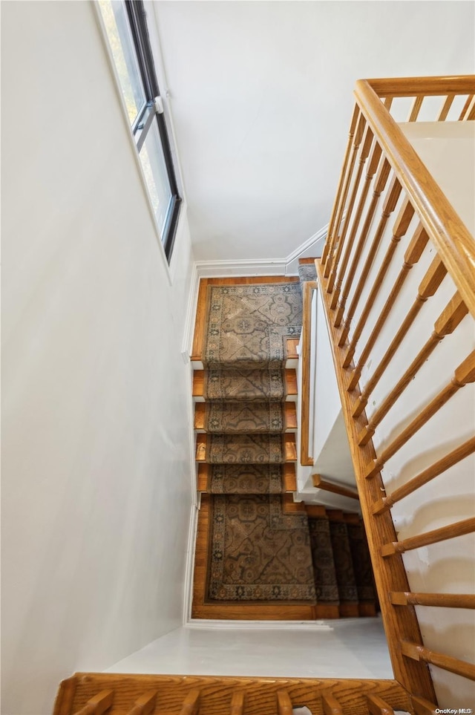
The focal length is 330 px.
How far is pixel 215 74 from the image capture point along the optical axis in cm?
213

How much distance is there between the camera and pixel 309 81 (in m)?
2.18

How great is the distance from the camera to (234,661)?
1.23 m

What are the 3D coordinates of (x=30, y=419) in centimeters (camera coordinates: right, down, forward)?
(-45, 13, 72)

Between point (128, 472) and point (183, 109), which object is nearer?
point (128, 472)

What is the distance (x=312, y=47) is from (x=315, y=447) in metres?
2.48

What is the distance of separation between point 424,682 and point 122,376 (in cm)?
129

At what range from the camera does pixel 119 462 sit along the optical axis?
4.02ft

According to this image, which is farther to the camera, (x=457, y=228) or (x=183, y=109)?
(x=183, y=109)

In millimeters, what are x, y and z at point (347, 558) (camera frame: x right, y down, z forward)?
(942, 1718, 2854)

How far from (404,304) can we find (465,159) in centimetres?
77

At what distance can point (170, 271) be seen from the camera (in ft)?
7.27

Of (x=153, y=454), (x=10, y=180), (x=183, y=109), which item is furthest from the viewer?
(x=183, y=109)

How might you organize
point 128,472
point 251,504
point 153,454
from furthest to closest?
point 251,504
point 153,454
point 128,472

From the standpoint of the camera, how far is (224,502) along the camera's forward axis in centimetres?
288

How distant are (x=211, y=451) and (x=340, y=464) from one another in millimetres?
1137

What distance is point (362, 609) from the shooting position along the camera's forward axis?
2734 millimetres

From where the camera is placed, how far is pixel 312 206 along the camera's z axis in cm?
299

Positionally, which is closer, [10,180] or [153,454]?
[10,180]

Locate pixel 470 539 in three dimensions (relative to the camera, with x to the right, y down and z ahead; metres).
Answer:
(0.55, 0.43, 0.79)

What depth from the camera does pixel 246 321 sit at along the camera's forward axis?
3.16 m

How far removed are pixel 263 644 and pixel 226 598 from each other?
90 cm

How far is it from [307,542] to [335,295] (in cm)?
213
